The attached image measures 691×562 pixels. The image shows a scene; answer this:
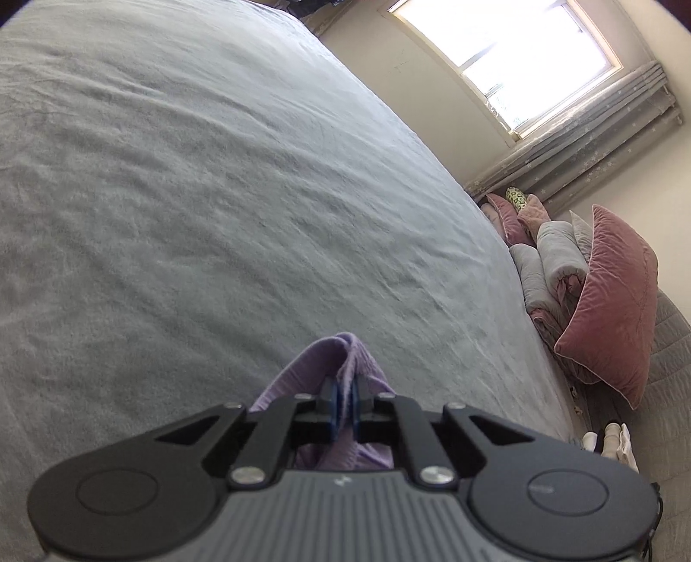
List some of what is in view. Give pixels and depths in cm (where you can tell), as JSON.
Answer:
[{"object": "window", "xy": [518, 56]}, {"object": "garment", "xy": [341, 359]}, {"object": "bed sheet", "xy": [216, 195], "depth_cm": 19.9}]

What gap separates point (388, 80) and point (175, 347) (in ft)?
7.856

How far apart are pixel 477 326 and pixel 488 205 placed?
1.907 metres

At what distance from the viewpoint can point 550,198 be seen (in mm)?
1999

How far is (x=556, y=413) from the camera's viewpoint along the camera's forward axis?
2.007 feet

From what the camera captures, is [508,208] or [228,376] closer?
[228,376]

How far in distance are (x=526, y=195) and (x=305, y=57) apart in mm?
1970

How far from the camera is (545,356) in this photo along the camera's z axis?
82.2 cm

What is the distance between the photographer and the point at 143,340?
0.392ft

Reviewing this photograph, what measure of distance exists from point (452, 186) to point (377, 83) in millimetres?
1404

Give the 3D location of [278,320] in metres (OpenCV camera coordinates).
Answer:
(-0.037, 0.009, 0.185)

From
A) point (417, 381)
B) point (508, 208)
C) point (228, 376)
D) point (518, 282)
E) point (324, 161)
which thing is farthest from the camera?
point (508, 208)

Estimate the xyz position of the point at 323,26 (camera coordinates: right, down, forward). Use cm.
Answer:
(-13.7, -193.5, 163.0)

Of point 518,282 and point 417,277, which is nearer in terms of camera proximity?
point 417,277

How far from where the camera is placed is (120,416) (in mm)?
97

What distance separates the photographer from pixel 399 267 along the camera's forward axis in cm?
34.9

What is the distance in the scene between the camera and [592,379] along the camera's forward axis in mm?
934

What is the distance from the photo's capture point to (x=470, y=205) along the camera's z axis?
1.154m
